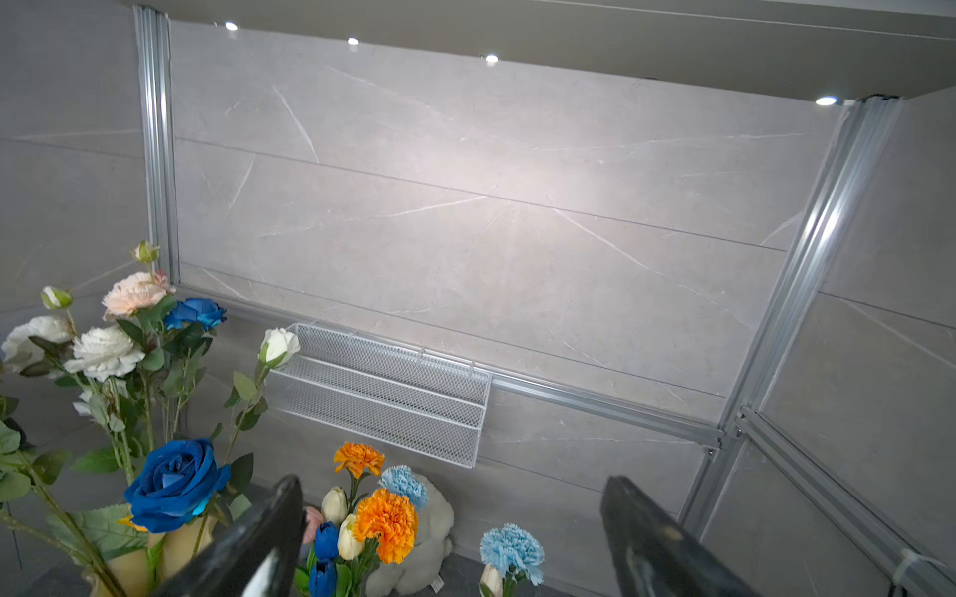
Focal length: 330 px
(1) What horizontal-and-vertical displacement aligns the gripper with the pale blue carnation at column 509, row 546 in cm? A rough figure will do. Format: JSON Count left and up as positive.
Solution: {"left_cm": -5, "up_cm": -32}
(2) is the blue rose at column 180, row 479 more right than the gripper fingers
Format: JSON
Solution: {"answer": false}
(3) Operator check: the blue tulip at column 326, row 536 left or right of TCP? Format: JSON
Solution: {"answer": "left"}
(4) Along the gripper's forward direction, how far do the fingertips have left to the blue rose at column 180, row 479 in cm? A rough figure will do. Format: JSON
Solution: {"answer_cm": 12}
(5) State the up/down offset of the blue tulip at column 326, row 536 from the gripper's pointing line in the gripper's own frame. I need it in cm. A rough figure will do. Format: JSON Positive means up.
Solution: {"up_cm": -34}
